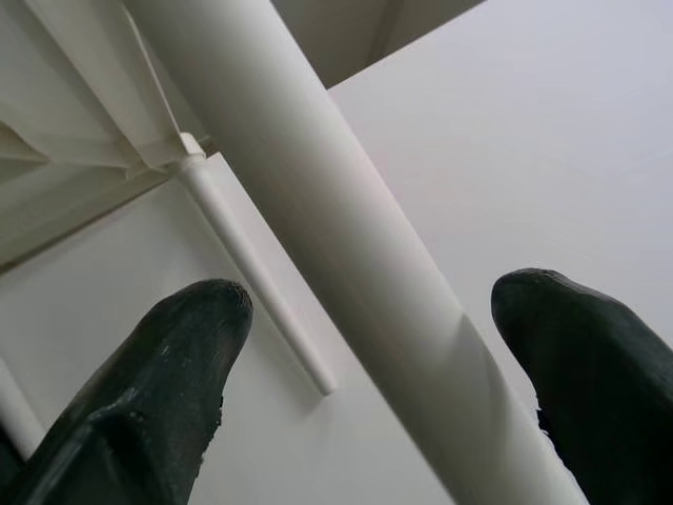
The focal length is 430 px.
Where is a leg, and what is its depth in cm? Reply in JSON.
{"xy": [338, 241], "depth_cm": 8.2}
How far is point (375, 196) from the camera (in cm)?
8.5
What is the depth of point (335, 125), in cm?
8.6
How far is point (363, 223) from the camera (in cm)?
8.2
